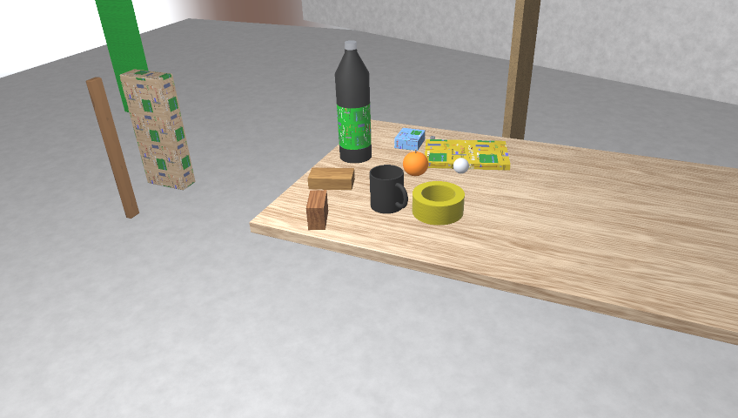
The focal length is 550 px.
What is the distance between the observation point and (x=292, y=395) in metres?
1.769

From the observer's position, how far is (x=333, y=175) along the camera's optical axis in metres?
1.359

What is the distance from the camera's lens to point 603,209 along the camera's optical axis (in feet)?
4.075

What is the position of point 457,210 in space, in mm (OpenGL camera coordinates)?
(192, -3, -1202)

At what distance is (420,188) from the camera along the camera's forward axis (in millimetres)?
1252

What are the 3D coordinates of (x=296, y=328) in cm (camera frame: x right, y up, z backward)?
(-26.8, -44.2, -203.6)

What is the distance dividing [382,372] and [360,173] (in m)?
0.761

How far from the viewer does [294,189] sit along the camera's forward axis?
1.368 m

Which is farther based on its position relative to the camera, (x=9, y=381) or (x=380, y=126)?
(x=9, y=381)

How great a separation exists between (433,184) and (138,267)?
1638 mm

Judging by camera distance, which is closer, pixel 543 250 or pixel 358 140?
pixel 543 250

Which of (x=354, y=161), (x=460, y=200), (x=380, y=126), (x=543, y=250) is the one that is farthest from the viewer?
(x=380, y=126)

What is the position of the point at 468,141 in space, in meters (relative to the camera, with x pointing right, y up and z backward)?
(0.279, 0.189, -1.546)

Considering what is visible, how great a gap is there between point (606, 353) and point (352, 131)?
1.190 metres

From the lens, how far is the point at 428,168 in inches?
56.88

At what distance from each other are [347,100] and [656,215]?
2.516 feet

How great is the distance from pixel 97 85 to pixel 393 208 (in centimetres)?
180.2

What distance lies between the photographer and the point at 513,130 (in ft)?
8.936

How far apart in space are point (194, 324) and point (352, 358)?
62.7 centimetres

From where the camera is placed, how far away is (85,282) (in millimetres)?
2315

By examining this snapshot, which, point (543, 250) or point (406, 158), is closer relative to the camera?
point (543, 250)

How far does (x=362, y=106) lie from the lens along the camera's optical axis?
1.411 meters

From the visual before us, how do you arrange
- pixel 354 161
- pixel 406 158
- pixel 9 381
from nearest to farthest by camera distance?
pixel 406 158
pixel 354 161
pixel 9 381
